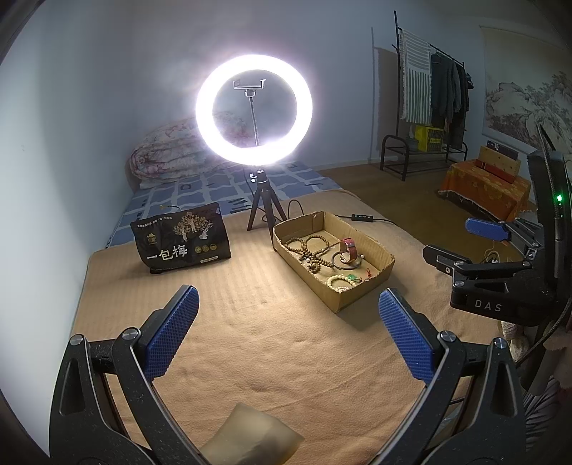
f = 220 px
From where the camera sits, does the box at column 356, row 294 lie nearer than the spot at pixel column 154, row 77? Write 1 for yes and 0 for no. 1
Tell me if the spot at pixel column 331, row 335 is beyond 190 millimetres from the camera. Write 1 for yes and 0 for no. 1
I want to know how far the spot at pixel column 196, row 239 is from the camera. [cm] Close to 50.1 centimetres.
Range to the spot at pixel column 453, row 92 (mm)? Somewhere near 1445 millimetres.
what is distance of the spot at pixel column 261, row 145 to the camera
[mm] Roughly 485 millimetres.
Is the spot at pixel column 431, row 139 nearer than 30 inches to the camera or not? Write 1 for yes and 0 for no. 0
